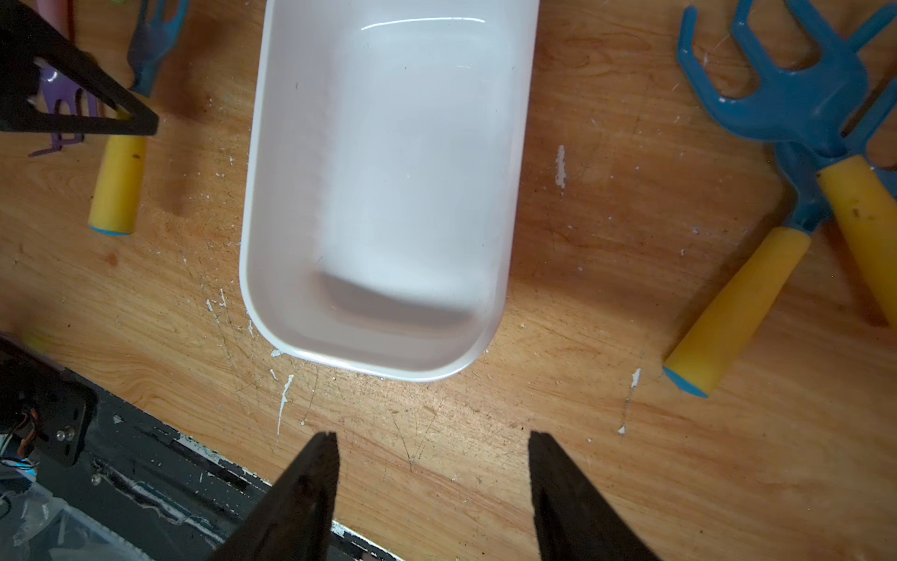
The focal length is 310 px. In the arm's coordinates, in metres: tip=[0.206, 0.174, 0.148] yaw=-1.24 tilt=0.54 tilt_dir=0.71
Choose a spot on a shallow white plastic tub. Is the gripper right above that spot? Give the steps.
Shallow white plastic tub: at (394, 90)
Where the gripper would land: (482, 356)
Gap right in the image ≈ -0.069 m
Gap up in the image ≈ 0.188 m
Image right, in the arm's axes = (cos(yaw), sin(yaw)) = (cos(-1.24), sin(-1.24)) = (0.325, -0.946)
Image up, in the arm's axes = (-sin(yaw), cos(yaw)) = (0.946, 0.325)
Move = gap right × image right + gap up × image up = -0.069 × (0.325, -0.946) + 0.188 × (0.946, 0.325) = (0.155, 0.126) m
Goal = tip + move = (0.206, 0.174) + (0.155, 0.126) = (0.361, 0.300) m
Distance to move = √(0.155² + 0.126²) = 0.200 m
Lined up (within 0.02 m)? 0.200 ≥ 0.02, so no
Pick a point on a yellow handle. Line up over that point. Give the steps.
Yellow handle: at (715, 341)
Where the gripper would land: (482, 356)
Gap right in the image ≈ 0.136 m
Gap up in the image ≈ 0.019 m
Image right, in the arm's axes = (cos(yaw), sin(yaw)) = (cos(-1.24), sin(-1.24)) = (0.325, -0.946)
Image up, in the arm's axes = (-sin(yaw), cos(yaw)) = (0.946, 0.325)
Move = gap right × image right + gap up × image up = 0.136 × (0.325, -0.946) + 0.019 × (0.946, 0.325) = (0.062, -0.122) m
Goal = tip + move = (0.206, 0.174) + (0.062, -0.122) = (0.268, 0.052) m
Distance to move = √(0.062² + (-0.122)²) = 0.137 m
Lined up before moving (within 0.02 m)? 0.137 ≥ 0.02, so no
